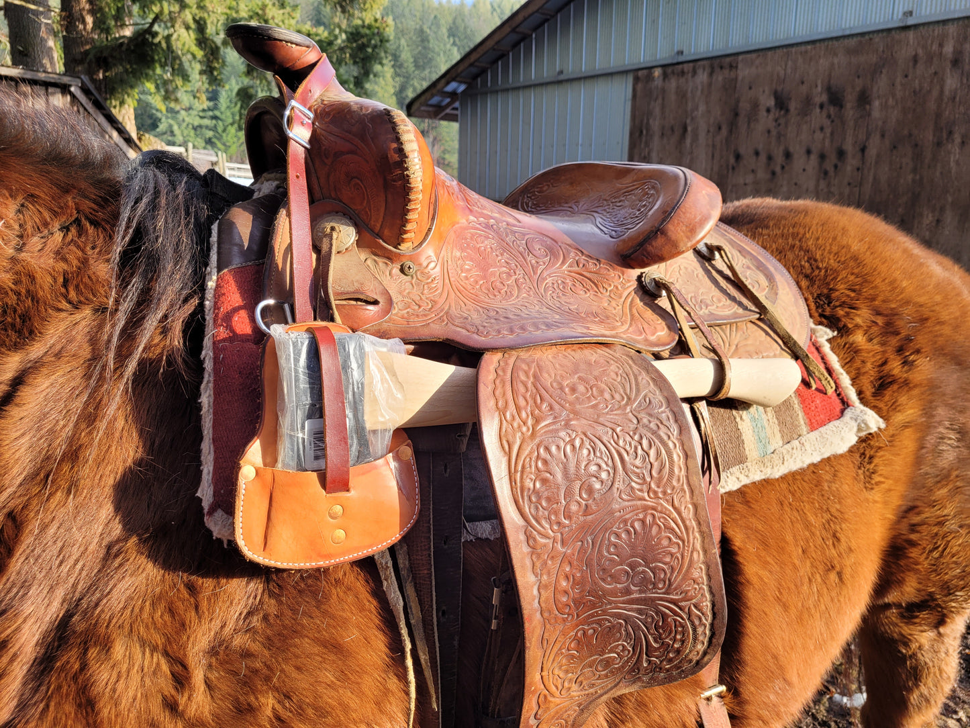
Camera-to-wooden axe handle range?
Seen from the camera, the wooden axe handle lies at a depth of 73.2 cm.
What is the distance between the reddish leather strap @ (301,189) and the spot at (823,540), measured point to point?
The straight-line distance between the reddish leather strap @ (301,189) and the spot at (823,540) is 79.8 cm.
Range to the reddish leather strap @ (301,189)?
Looking through the camera, the reddish leather strap @ (301,189) is about 75.2 cm away.
Identify the one closer to the camera: the clear plastic wrapping or the spot at (464,442).
Out of the clear plastic wrapping and the spot at (464,442), closest to the camera is the clear plastic wrapping.
